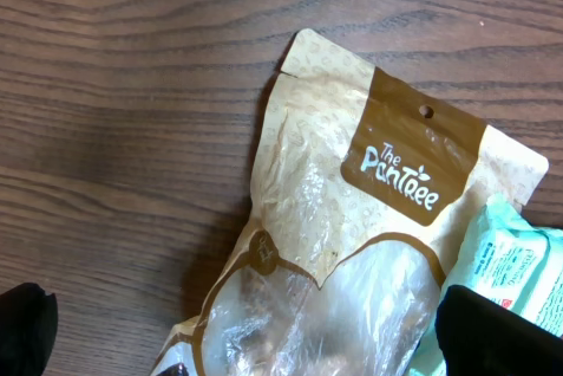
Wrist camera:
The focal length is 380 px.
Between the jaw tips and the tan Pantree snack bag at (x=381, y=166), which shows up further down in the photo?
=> the jaw tips
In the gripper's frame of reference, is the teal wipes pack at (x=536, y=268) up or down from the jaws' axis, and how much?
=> 0.050 m down
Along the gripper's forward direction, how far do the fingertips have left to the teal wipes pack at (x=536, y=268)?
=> 0.073 m
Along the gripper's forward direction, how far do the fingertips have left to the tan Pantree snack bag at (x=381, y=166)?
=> 0.094 m
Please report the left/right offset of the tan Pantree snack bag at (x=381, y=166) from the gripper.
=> 0.071 m to the right
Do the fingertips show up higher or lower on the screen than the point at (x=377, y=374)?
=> higher
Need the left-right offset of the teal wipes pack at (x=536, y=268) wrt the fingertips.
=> 0.146 m to the right
